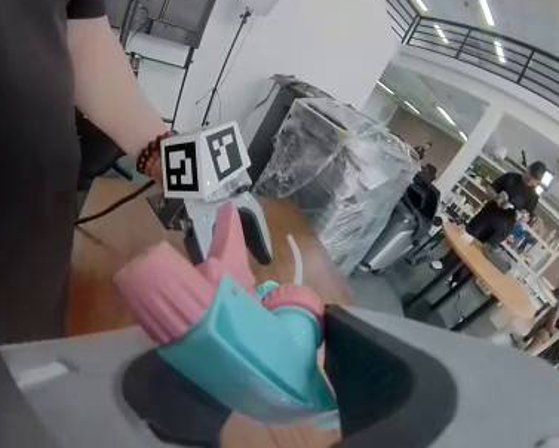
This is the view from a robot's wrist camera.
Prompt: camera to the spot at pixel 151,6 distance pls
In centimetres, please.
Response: 88.7 cm.

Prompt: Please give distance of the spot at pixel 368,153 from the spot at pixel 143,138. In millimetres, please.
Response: 741 mm.

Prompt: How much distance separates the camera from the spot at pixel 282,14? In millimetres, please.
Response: 1310 mm.

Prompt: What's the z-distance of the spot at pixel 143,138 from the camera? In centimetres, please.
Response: 26.8 cm.

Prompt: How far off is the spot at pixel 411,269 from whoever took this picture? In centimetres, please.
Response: 214.5 cm.

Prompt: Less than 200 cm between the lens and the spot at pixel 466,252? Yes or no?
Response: Yes.

